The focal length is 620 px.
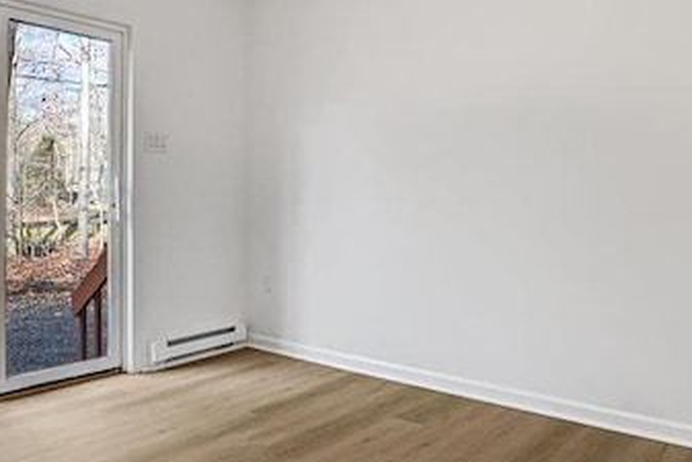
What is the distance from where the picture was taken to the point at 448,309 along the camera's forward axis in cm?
365

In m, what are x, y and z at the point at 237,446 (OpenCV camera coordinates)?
(-0.49, 0.95, 2.74)

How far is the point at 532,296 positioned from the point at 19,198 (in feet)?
9.12

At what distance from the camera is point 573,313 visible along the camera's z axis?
10.8ft

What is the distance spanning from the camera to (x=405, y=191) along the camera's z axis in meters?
3.79

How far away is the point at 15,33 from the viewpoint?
10.4 feet

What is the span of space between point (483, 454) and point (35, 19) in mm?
3175

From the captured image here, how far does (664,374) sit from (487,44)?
1821 mm

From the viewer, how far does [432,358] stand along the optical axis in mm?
3718

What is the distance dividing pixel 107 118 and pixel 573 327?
112 inches

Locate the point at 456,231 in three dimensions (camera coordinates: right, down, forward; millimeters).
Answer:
(594, -5, 3603)

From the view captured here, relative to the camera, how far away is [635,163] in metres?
3.07

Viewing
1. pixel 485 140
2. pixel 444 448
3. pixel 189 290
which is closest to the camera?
pixel 444 448

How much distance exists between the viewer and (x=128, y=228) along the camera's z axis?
372cm

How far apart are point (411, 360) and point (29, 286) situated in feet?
7.35

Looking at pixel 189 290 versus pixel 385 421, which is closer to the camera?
pixel 385 421

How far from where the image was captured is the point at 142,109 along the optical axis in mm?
3763

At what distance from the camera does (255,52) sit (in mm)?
4448

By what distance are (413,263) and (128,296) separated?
175 centimetres

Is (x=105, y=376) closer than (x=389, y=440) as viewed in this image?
No

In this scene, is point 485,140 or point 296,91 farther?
point 296,91

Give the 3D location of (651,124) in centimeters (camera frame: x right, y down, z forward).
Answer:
(136, -49, 304)

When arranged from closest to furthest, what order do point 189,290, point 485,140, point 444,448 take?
point 444,448
point 485,140
point 189,290
